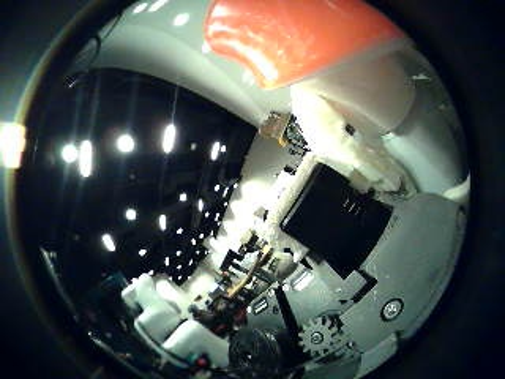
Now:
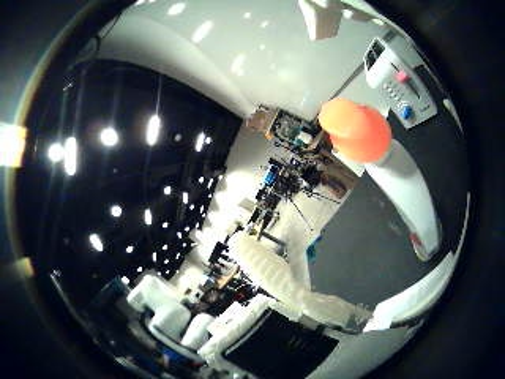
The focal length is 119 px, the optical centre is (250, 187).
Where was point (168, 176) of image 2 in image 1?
[183, 183]
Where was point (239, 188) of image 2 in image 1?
[254, 197]
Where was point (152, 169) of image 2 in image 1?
[168, 177]
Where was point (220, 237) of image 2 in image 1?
[234, 246]
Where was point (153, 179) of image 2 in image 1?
[169, 186]
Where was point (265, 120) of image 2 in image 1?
[278, 126]
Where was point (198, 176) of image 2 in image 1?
[213, 184]
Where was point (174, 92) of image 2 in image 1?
[188, 103]
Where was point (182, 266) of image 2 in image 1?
[194, 272]
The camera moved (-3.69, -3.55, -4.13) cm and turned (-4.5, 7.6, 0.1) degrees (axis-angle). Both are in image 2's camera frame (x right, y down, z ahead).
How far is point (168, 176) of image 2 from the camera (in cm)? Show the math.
In image 1: (183, 183)
Lens distortion: too large to triangulate
Depth by eye ≈ 376.2 cm
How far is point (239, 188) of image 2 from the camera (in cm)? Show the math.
In image 1: (254, 197)
Lens distortion: small
Corrected for the turn = (254, 197) rotated by (4.5, -7.6, -0.1) degrees = (238, 188)
Parallax in x = 238 − 239 = -1 px, too small to triangulate
Depth by eye ≈ 683.9 cm
